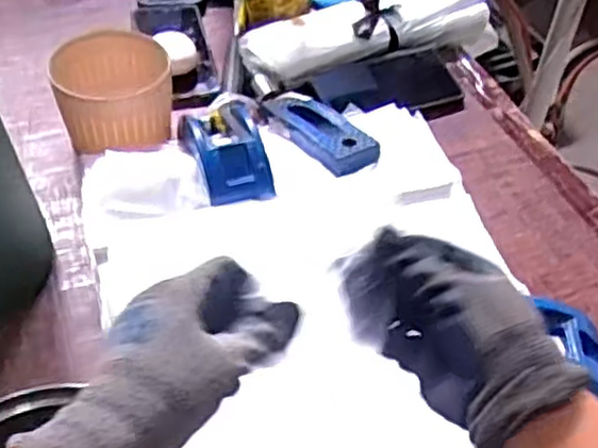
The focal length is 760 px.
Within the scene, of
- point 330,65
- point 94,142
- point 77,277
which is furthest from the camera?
point 330,65

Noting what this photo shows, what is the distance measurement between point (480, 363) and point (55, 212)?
43.4cm

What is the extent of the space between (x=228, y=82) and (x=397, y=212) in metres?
0.260

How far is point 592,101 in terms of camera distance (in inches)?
83.90

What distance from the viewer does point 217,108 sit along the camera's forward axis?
747 millimetres

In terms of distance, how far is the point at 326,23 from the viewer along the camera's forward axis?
2.743ft

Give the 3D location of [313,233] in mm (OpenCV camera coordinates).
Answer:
(12, 8, 638)

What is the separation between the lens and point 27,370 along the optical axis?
0.566 metres

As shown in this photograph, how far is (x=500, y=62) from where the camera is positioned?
1.885 meters

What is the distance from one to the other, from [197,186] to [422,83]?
0.306 meters

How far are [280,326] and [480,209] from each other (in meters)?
0.345

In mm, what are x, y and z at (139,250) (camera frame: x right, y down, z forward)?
(-124, 21, 600)

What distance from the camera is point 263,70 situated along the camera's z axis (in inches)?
31.74

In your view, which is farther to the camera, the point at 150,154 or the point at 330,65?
the point at 330,65

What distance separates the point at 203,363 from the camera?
0.364 m

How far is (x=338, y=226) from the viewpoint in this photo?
642 mm

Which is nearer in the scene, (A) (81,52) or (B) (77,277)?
(B) (77,277)

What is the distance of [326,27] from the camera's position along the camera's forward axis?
2.717 feet

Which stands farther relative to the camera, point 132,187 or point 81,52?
point 81,52

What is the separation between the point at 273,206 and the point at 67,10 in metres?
0.433

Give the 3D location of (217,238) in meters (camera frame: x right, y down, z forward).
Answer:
(-0.066, 0.012, 0.626)

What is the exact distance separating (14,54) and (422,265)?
0.620 m

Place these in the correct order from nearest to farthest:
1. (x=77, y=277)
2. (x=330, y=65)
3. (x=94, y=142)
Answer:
(x=77, y=277)
(x=94, y=142)
(x=330, y=65)
